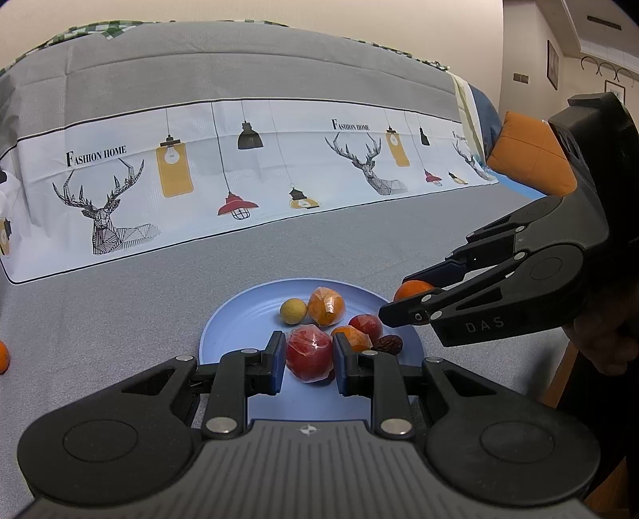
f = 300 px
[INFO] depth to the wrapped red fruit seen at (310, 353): 14 cm
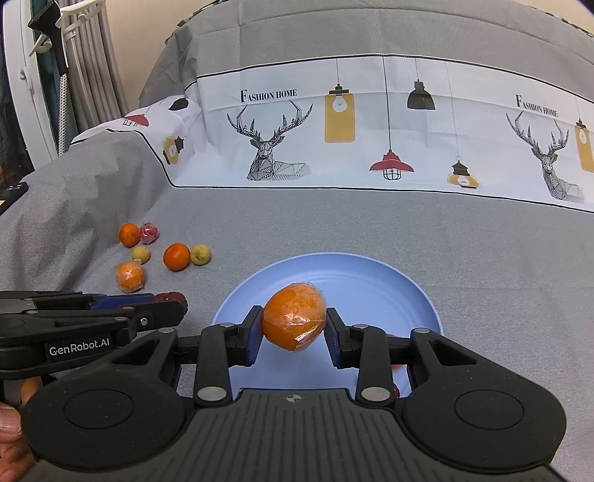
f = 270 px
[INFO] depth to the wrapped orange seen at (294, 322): 13 cm
